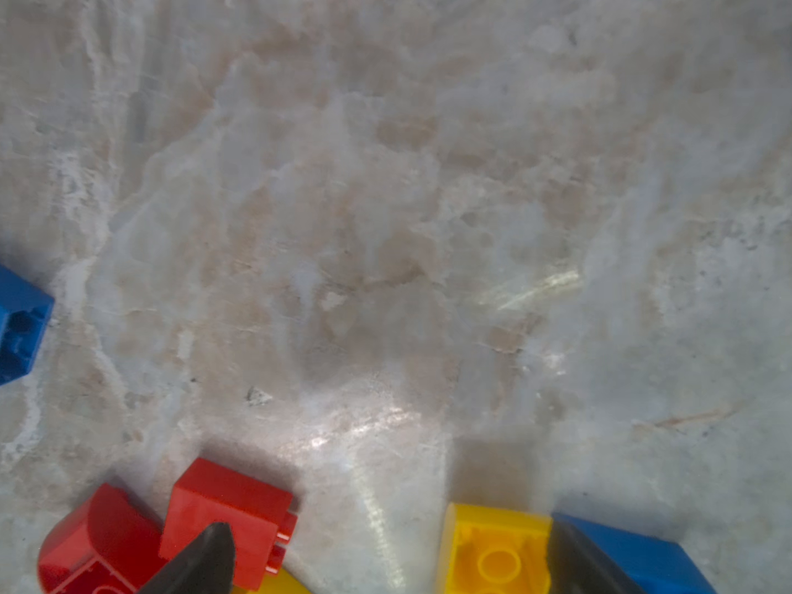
Please tell me the depth of the yellow lego located at column 493, row 581 as seen from the camera. [centimeters] 12.0 centimetres
To point my fingers straight at the yellow lego located at column 493, row 581, up or down in my image? Down
From the jaws, how far left or right is the yellow lego located at column 493, row 581? [centimeters] Right 3.4 centimetres
